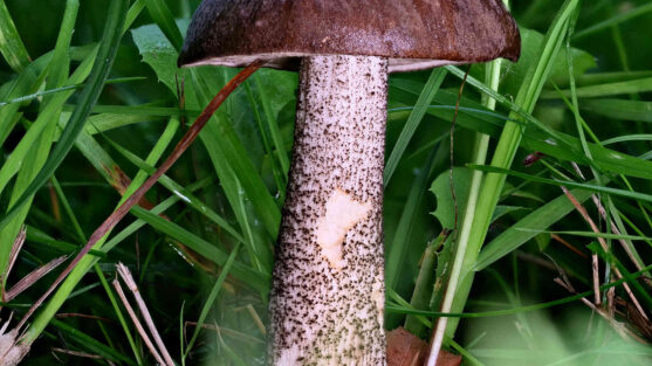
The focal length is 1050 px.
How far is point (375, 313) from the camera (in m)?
0.286
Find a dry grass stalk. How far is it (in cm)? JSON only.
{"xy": [157, 344], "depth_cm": 29.4}
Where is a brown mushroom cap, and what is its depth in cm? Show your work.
Pixel: (352, 6)
Edges: (198, 8), (502, 4)
Size in pixels = √((502 − 198)² + (8 − 4)²) = 304 px
True size ≈ 7.4 cm
Distance from the camera = focal length × true size ÷ size in pixels = 1050 × 7.4 ÷ 304 = 25.6 cm
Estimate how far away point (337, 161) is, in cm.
28.1
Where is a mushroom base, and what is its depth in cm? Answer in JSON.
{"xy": [331, 274], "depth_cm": 28.1}
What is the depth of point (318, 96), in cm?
28.1
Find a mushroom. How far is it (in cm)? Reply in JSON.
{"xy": [343, 153], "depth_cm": 28.1}
